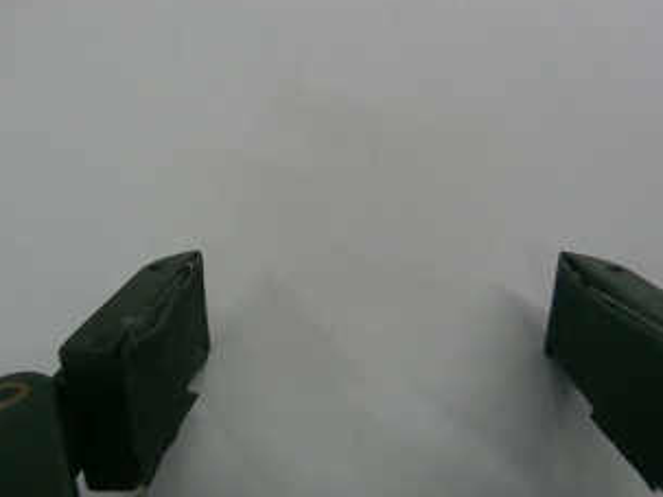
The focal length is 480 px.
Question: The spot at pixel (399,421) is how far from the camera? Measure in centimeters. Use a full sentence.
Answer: The estimated depth of the spot at pixel (399,421) from the camera is 9.7 cm.

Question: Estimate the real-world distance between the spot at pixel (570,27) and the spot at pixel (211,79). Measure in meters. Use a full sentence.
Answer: The direct distance between the spot at pixel (570,27) and the spot at pixel (211,79) works out to 0.121 m.

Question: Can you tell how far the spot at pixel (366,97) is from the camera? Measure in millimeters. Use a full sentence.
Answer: The spot at pixel (366,97) sits 142 mm from the camera.

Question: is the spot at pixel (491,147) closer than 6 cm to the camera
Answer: no

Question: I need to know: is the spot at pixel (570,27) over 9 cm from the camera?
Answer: yes

